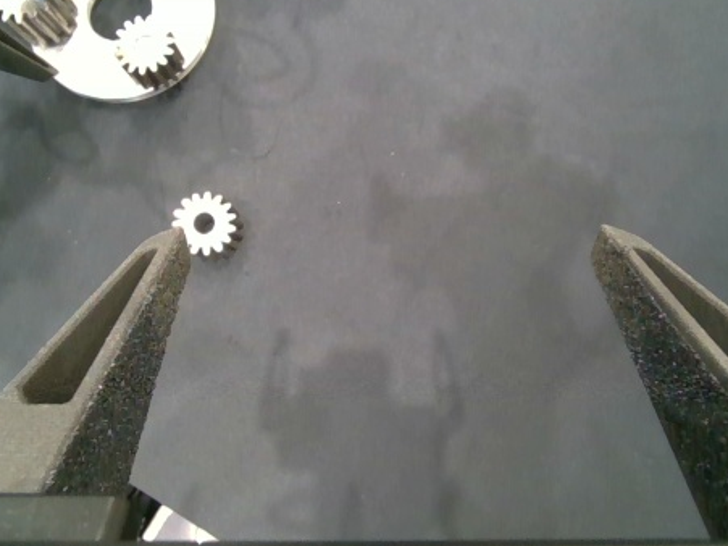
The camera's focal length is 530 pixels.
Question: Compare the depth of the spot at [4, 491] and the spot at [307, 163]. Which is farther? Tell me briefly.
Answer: The spot at [307, 163] lies farther out.

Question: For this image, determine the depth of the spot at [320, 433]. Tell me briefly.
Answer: 34.9 centimeters, roughly.

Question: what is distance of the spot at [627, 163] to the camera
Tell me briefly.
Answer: I'd estimate 37.3 centimeters.

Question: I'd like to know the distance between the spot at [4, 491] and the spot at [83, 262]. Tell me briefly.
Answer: Looks like 33.5 centimeters.

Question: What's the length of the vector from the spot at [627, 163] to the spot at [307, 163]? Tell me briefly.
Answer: It's about 22.5 centimeters.

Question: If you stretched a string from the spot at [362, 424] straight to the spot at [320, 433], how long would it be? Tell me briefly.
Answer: 2.9 centimeters

